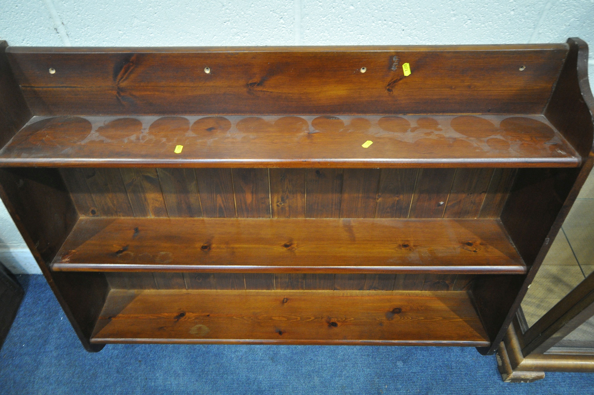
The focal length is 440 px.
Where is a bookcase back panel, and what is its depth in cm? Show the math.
Location: (285, 81)
Edges: (19, 81), (556, 77)
Apparent span = sqrt((556 - 19)^2 + (81 - 77)^2) = 537 px
True span: about 99.4 cm
Depth = focal length * true span / apparent span = 440 * 99.4 / 537 = 81.4 cm
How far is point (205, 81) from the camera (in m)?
0.81
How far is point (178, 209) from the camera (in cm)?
101.2
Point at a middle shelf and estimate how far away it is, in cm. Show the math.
Location: (287, 245)
Edges: (62, 245), (515, 249)
Apparent span = sqrt((515 - 62)^2 + (249 - 245)^2) = 453 px
True span: about 99.2 cm
Depth = focal length * true span / apparent span = 440 * 99.2 / 453 = 96.4 cm
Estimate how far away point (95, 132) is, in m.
0.82
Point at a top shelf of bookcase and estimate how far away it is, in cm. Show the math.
Location: (299, 105)
Edges: (0, 138), (586, 109)
Apparent span = sqrt((586 - 0)^2 + (138 - 109)^2) = 587 px
True span: about 107.9 cm
Depth = focal length * true span / apparent span = 440 * 107.9 / 587 = 80.9 cm
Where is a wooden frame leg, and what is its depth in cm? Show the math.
Location: (511, 372)
Edges: (496, 357), (532, 381)
Apparent span = sqrt((532 - 496)^2 + (381 - 357)^2) = 43 px
True span: about 10.7 cm
Depth = focal length * true span / apparent span = 440 * 10.7 / 43 = 109.5 cm
